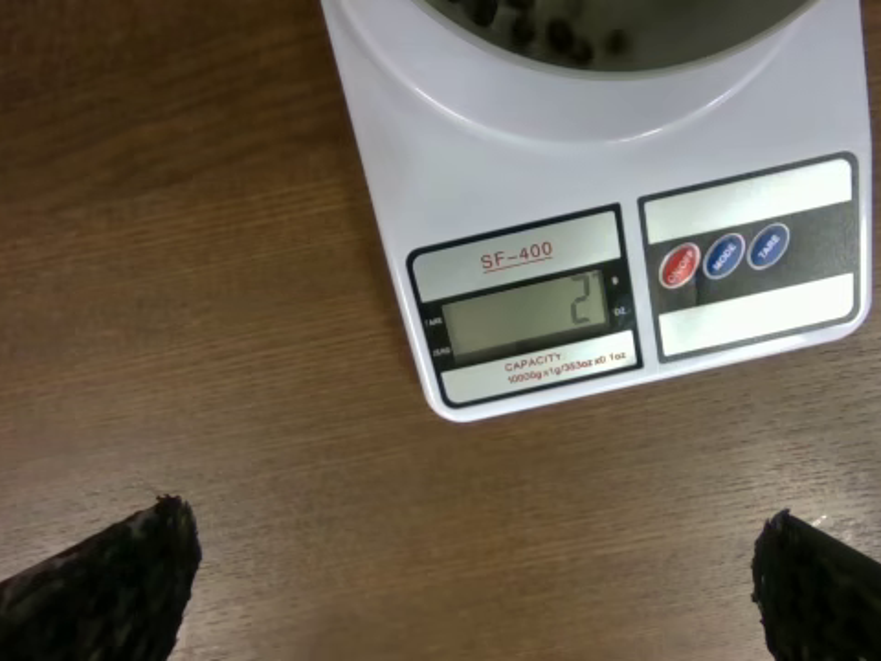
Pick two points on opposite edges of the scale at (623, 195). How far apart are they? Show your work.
Real size ≈ 15.5 cm
Edges: (375, 211), (870, 211)
Size in pixels = 870 - 375 = 495 px
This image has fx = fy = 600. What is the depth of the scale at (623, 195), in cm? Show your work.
Depth = focal length · real size / size in pixels = 600 · 15.5 / 495 = 18.8 cm
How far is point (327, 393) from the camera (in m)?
0.22
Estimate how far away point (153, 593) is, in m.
0.08
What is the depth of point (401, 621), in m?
0.24
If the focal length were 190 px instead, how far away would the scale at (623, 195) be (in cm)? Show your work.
Depth = focal length · real size / size in pixels = 190 · 15.5 / 495 = 5.9 cm
